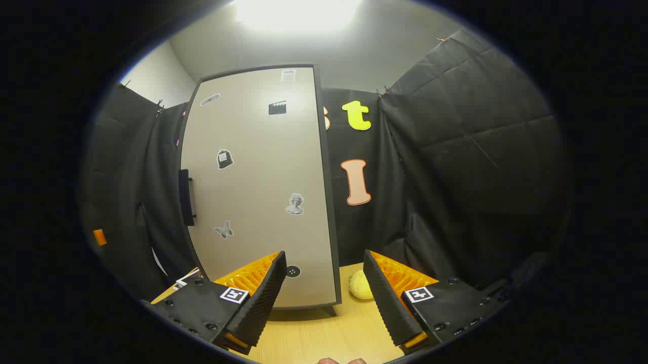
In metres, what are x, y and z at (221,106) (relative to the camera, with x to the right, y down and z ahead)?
(-0.266, -0.230, 0.303)

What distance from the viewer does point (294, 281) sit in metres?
0.345

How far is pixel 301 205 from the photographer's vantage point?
1.149 ft

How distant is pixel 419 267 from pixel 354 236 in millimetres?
485

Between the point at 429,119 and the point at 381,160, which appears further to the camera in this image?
the point at 381,160

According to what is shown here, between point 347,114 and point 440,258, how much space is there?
3.659ft

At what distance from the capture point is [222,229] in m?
0.307

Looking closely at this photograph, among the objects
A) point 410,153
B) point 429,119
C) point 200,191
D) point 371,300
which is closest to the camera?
point 200,191

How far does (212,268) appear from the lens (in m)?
0.293

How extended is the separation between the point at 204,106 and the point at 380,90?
1223 millimetres

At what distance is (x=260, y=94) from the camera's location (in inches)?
12.89

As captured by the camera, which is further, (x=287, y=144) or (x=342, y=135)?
(x=342, y=135)

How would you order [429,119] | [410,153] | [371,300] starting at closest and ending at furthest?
[371,300], [429,119], [410,153]

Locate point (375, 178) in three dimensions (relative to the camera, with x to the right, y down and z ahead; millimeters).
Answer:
(312, -55, 984)

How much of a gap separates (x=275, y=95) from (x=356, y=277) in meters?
0.784

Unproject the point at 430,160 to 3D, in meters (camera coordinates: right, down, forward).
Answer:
(0.535, -0.150, 0.694)

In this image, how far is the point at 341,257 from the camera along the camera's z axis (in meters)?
1.017

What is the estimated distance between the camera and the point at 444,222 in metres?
0.628

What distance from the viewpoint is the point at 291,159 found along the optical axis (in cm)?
34.5

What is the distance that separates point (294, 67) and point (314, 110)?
19.7 cm

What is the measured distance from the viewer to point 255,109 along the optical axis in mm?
325

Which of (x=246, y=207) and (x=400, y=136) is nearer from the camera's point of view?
(x=246, y=207)

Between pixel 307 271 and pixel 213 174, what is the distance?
1.145 ft
